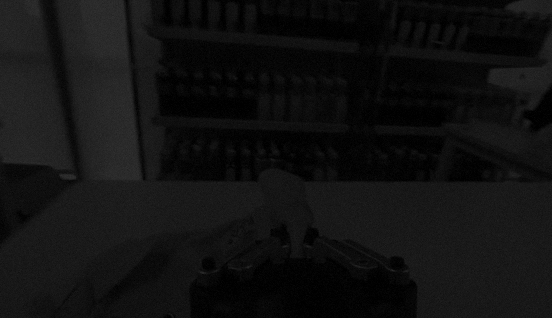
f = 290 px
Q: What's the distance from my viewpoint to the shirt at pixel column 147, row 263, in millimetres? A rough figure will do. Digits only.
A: 308
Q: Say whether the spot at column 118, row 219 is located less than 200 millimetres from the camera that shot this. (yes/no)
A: no
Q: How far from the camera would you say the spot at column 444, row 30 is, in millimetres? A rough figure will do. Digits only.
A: 1298
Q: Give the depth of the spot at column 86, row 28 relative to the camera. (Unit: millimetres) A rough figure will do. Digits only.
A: 1630
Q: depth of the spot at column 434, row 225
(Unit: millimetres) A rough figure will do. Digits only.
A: 462
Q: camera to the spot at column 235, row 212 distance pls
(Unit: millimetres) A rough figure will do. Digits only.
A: 452
